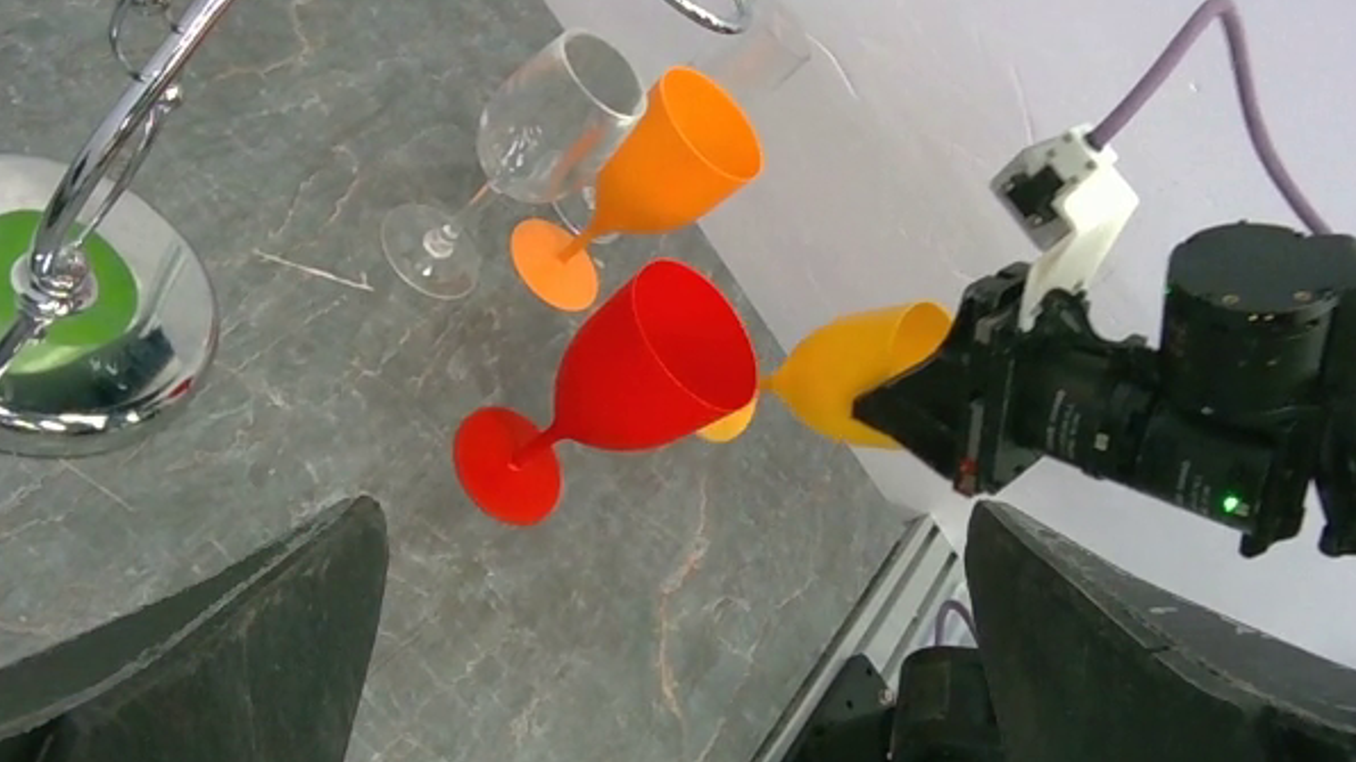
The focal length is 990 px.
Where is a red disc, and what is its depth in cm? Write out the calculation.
Position in the image: (513, 490)
Opposite edges: (474, 413), (538, 520)
Span in the image = √((538 − 474)² + (520 − 413)²) = 125 px
Physical span ≈ 7.4 cm
Depth = focal length × physical span ÷ span in the image = 990 × 7.4 ÷ 125 = 58.6 cm
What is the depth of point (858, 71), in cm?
78.4
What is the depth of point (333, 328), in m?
0.544
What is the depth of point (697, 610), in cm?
64.2
